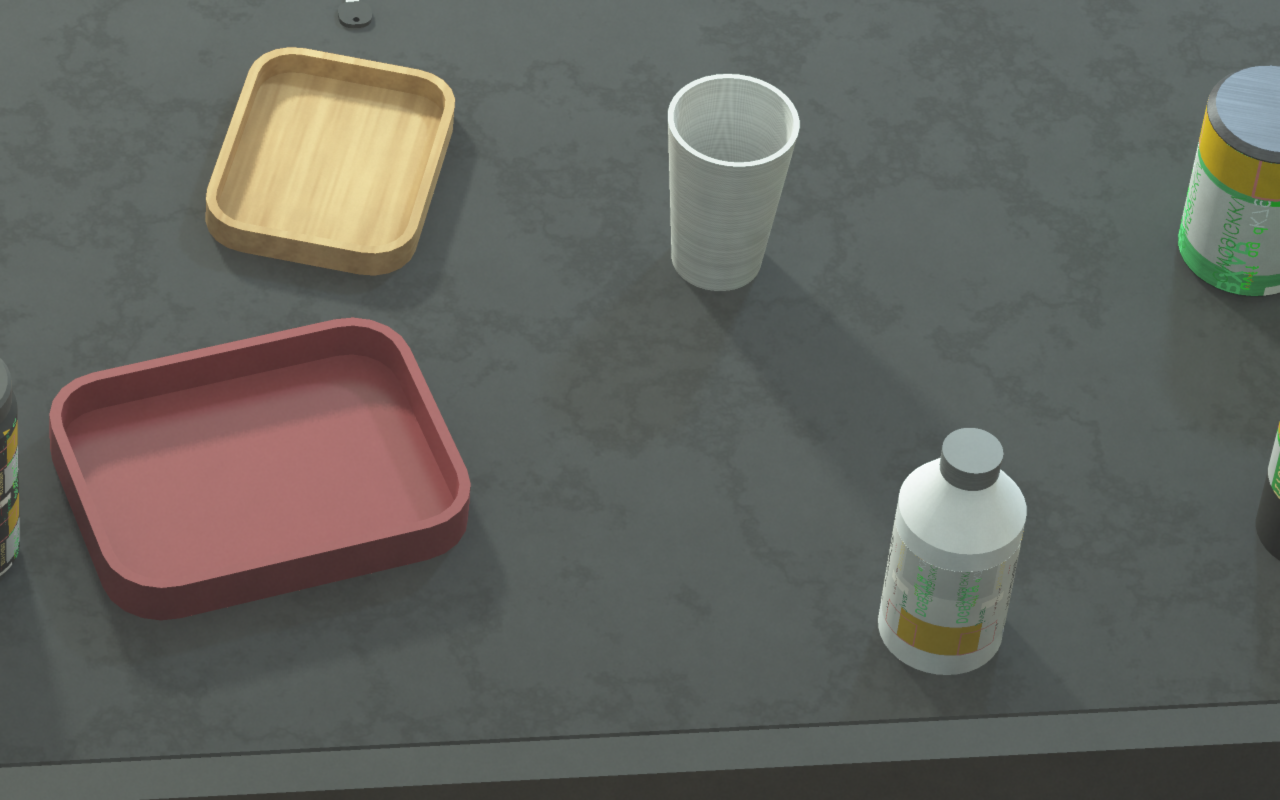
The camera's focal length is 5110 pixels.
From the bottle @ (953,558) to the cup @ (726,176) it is 0.9 feet.
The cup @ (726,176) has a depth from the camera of 8.8 feet.
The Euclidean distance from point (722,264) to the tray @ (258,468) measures 0.9 feet.
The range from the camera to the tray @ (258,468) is 8.6 feet.
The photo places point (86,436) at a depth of 8.6 feet.
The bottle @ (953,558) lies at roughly 8.2 feet from the camera.
